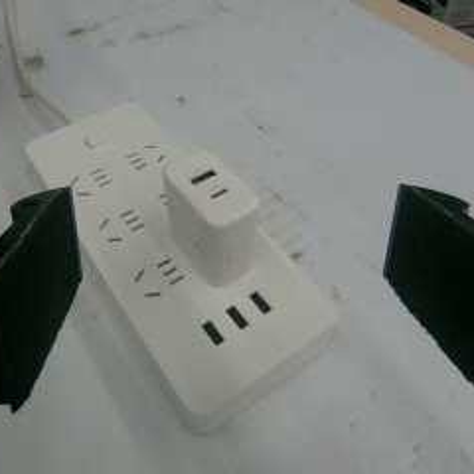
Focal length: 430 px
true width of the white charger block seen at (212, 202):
6 centimeters.
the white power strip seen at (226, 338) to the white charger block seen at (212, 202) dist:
6 centimeters.
